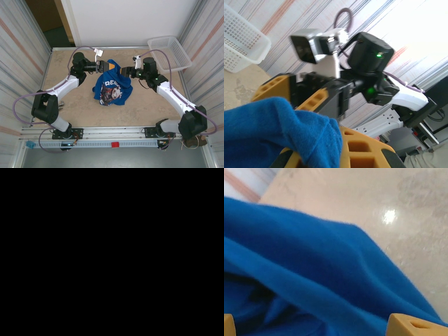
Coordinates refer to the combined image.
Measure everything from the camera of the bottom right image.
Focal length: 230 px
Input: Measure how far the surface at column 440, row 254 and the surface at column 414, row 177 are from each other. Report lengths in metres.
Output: My estimate is 0.165 m.
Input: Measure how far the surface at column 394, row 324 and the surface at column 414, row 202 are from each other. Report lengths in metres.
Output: My estimate is 0.352 m.
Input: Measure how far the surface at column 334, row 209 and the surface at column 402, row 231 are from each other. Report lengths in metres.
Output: My estimate is 0.171 m.
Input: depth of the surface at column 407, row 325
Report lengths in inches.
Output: About 3.3 in.
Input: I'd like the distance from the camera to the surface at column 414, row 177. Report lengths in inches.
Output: It's roughly 16.9 in from the lens.
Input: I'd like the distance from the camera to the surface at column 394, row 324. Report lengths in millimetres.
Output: I'd estimate 90 mm.
